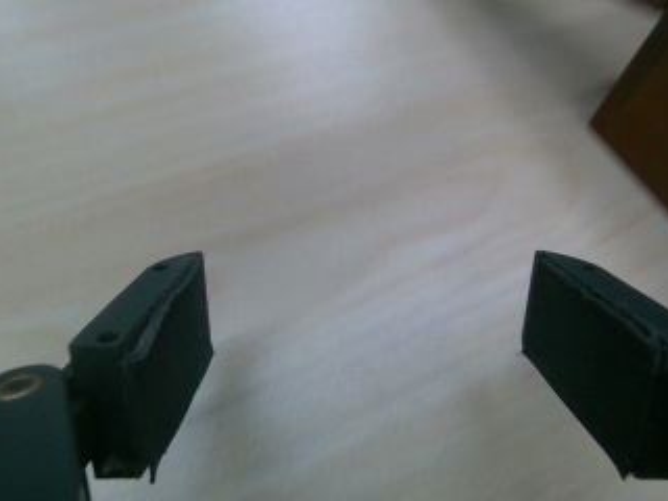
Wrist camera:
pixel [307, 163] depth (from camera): 145 millimetres.
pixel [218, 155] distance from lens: 146 millimetres.
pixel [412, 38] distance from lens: 176 millimetres.
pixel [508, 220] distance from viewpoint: 137 millimetres.
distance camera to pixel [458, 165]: 147 millimetres.
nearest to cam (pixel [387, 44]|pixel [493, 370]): Pixel [493, 370].
